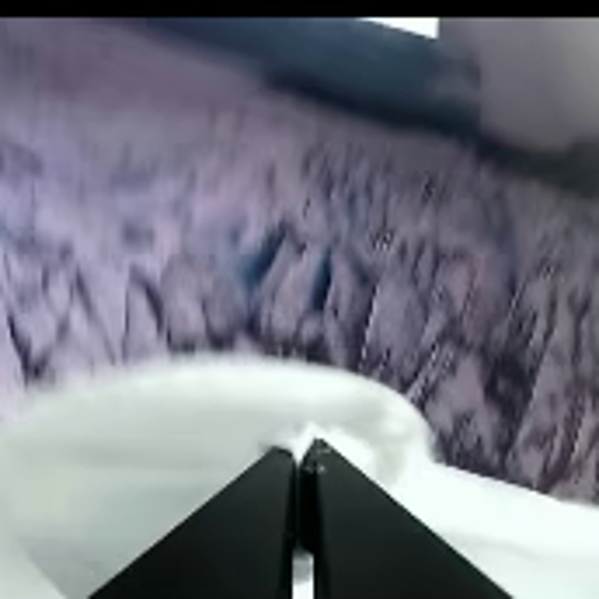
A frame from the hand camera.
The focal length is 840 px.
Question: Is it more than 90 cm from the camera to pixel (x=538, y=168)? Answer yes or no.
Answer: no

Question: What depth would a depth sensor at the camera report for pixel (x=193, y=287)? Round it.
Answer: 48 cm

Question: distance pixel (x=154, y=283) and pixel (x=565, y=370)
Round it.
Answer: 34 cm

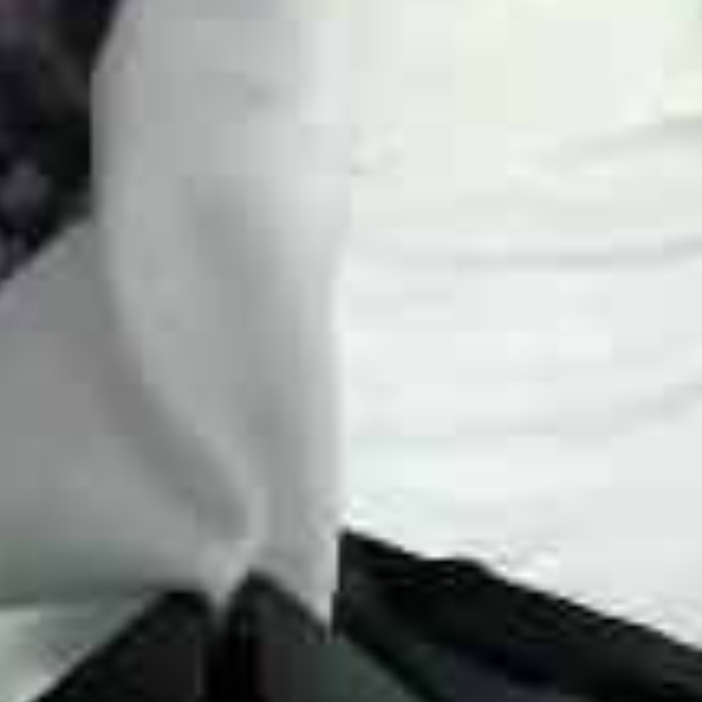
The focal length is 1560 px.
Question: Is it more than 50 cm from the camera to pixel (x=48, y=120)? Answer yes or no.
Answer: no

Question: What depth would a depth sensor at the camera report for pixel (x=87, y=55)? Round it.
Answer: 27 cm

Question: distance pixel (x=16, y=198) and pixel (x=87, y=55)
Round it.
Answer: 3 cm

